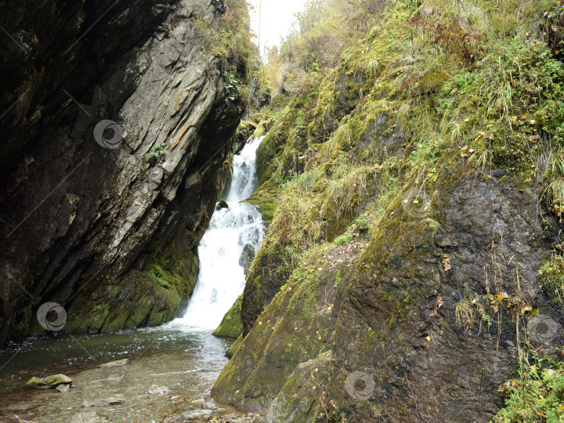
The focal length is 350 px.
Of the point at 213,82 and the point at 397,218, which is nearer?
the point at 397,218

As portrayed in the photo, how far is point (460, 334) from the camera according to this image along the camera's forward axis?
2763 mm

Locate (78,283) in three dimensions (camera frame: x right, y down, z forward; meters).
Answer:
(-6.24, 2.22, 10.63)

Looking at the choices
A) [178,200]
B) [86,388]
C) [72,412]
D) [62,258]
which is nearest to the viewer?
[72,412]

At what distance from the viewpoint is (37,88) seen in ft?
24.6

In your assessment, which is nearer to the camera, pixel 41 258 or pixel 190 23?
pixel 41 258

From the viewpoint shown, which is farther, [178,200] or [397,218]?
[178,200]

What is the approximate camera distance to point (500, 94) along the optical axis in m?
3.42

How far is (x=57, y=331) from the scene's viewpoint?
33.8 ft

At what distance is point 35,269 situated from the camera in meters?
9.27

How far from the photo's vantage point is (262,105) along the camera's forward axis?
32.7m

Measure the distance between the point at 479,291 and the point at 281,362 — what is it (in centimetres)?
270

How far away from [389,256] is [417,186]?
2.71 feet

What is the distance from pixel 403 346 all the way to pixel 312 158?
5806 millimetres

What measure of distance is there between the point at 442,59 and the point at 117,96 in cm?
878

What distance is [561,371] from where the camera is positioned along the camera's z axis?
2403mm

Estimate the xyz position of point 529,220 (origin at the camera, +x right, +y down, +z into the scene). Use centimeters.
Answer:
(201, 7, 286)

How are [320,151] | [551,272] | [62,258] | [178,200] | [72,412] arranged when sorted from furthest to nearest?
[178,200], [62,258], [320,151], [72,412], [551,272]

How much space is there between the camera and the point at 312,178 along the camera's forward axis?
299 inches

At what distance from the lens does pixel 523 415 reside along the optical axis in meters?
2.35

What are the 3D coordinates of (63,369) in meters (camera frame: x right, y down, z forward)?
(-4.41, 3.18, 6.97)

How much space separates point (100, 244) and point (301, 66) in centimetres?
1589

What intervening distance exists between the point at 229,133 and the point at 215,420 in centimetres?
1068
